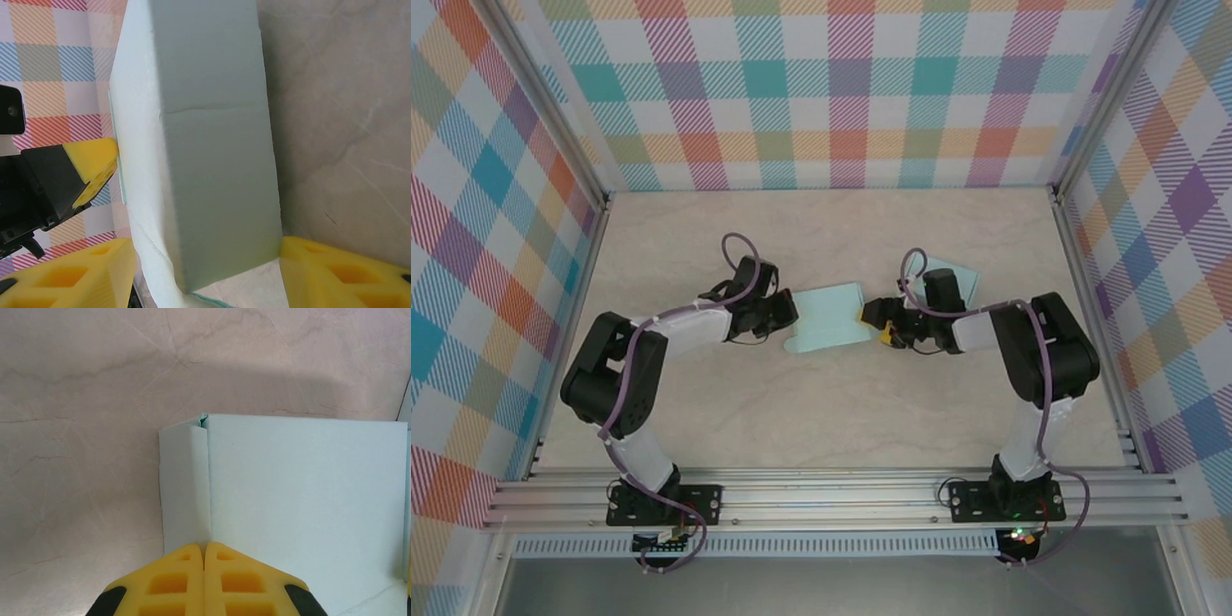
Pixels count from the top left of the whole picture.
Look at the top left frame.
Question: The distance from the gripper fingertips to the box located at (212, 161) is what? Reply in plain English.
Answer: Measured at the fingertips, my distance to the box located at (212, 161) is 3 centimeters.

